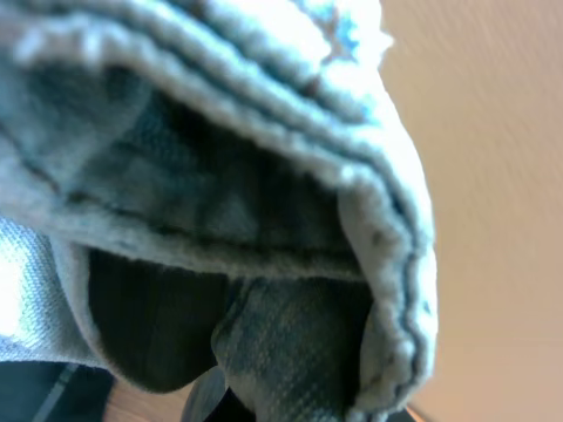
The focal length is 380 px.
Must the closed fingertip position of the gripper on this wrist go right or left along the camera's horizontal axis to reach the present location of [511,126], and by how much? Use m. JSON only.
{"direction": "right", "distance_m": 0.137}

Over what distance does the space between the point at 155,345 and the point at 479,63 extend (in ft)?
0.709

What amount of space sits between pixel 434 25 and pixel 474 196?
13.0 centimetres

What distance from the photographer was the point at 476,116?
22.9cm

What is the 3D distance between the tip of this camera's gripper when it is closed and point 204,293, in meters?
0.032

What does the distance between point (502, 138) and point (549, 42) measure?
6.2cm

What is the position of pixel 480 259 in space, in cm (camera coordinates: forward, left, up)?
(31.6, -17.2, -4.2)

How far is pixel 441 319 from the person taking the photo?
15.57 inches

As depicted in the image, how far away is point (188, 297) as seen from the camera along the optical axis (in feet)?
0.347

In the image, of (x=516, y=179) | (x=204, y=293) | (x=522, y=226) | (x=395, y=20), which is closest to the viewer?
(x=204, y=293)

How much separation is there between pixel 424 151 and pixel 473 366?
32.4 cm

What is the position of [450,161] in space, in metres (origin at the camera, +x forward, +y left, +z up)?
(0.258, -0.119, 0.035)

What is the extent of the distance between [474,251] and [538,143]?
114 mm

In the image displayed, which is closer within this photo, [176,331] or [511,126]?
[176,331]

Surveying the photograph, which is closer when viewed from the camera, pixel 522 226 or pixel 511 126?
pixel 511 126

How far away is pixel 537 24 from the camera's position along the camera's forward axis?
7.27 inches

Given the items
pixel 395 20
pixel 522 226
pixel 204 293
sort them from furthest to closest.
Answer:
pixel 522 226 → pixel 395 20 → pixel 204 293

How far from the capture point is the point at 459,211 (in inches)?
11.27

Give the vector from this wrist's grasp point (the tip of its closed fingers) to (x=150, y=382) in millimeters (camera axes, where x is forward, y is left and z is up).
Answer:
(13, 43, -14)

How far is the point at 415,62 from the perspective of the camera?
21.9 centimetres

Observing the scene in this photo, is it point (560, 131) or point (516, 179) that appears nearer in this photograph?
point (560, 131)

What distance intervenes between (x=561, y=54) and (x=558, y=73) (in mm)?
11

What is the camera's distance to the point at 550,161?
0.233 meters

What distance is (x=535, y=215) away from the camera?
0.266 m

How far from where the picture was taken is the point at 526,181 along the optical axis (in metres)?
0.249

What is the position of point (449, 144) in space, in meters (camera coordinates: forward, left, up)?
(0.250, -0.114, 0.045)
